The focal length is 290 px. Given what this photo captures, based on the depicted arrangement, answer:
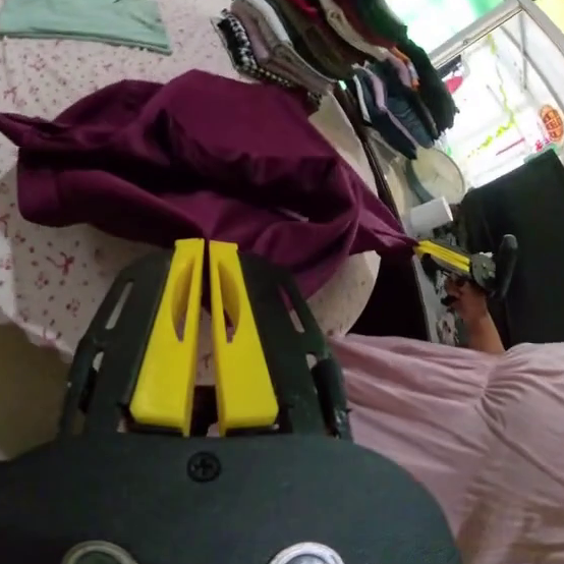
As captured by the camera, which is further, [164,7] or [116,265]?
[164,7]

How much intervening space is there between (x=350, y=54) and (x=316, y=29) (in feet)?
0.564

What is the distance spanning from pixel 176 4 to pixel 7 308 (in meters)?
0.834

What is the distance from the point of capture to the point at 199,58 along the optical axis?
48.8cm

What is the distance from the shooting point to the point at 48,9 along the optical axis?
23.3cm

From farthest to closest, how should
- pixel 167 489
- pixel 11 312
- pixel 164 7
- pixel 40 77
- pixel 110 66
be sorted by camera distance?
pixel 164 7, pixel 110 66, pixel 40 77, pixel 11 312, pixel 167 489

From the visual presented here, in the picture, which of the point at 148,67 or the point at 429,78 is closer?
the point at 148,67

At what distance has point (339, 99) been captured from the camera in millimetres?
977

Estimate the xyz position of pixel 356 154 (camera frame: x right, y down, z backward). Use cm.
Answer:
(26.3, -40.7, -88.9)

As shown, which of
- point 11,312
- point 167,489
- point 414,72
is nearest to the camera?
point 167,489

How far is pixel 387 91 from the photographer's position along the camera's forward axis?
2.785 feet

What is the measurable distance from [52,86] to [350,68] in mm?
771

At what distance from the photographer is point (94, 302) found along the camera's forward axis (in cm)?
26.6

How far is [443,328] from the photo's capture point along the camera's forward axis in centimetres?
93.1

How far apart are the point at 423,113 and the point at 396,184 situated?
0.274 metres

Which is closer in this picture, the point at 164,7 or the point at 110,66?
the point at 110,66

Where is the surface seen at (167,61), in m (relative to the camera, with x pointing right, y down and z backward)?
(-0.202, -0.432, -0.423)

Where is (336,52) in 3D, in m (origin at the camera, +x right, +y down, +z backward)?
(0.178, -0.573, -0.597)

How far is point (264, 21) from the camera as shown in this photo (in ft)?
1.716

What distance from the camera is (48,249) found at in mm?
237

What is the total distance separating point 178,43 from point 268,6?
0.261 metres

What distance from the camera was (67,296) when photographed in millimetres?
245

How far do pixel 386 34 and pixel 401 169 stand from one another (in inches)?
24.50
